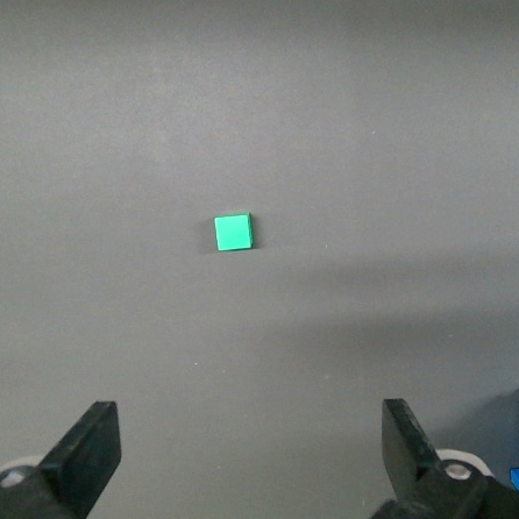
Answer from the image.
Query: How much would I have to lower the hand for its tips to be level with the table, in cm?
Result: 36 cm.
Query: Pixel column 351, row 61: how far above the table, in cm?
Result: 0 cm.
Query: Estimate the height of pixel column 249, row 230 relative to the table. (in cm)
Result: 2 cm.
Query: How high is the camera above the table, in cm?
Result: 51 cm.
